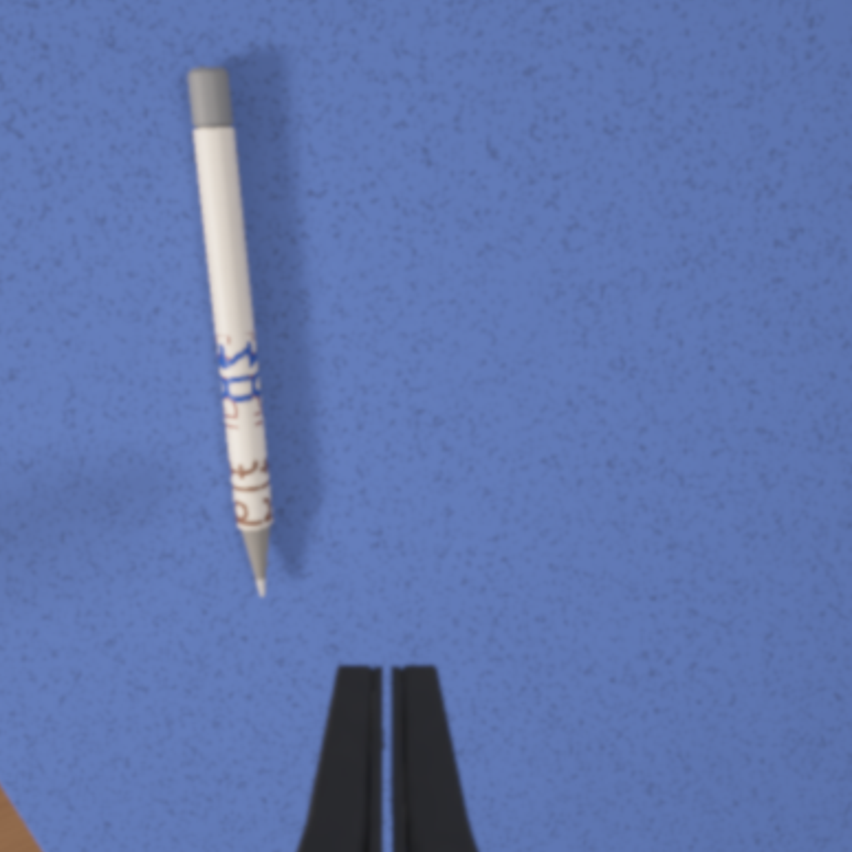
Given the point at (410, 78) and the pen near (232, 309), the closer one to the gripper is the pen near (232, 309).
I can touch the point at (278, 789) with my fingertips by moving 29 millimeters to the left, 100 millimeters down and 96 millimeters forward.
